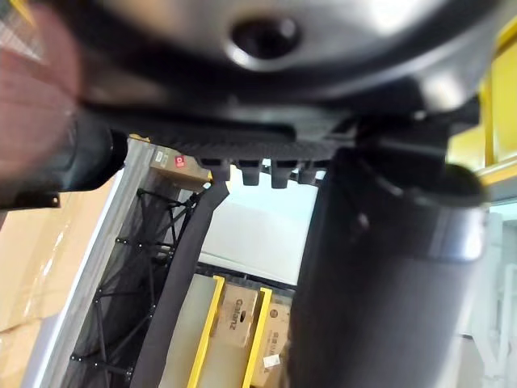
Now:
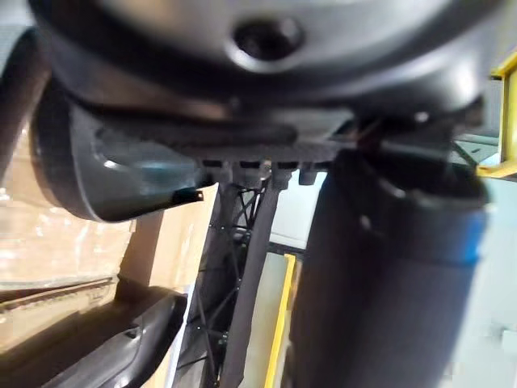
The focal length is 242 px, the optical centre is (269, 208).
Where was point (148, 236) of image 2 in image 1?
out of view
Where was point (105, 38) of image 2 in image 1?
on the gripper
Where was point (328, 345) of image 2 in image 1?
on the gripper
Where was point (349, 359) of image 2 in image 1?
on the gripper
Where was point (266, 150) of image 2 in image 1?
on the gripper
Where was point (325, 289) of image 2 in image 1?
on the gripper
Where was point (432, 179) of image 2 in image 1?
on the gripper
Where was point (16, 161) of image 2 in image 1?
out of view
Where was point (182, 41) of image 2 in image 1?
on the gripper
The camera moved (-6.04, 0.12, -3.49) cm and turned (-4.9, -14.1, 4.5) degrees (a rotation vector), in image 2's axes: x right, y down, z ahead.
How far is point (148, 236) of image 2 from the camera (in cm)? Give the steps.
Same point in image 1: out of view, so can't triangulate
Depth by eye ≈ 33.3 cm
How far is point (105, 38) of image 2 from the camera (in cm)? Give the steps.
Same point in image 1: it moves with the camera, so can't triangulate
Depth by eye ≈ 4.2 cm
